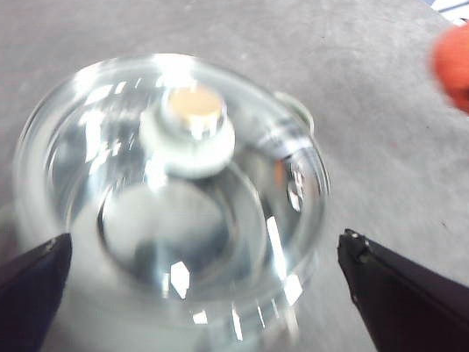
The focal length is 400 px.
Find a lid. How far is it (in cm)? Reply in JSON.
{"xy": [197, 216], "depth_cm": 43.7}
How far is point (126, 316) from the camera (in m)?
0.262
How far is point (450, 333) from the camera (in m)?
0.084
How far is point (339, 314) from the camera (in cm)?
40.5
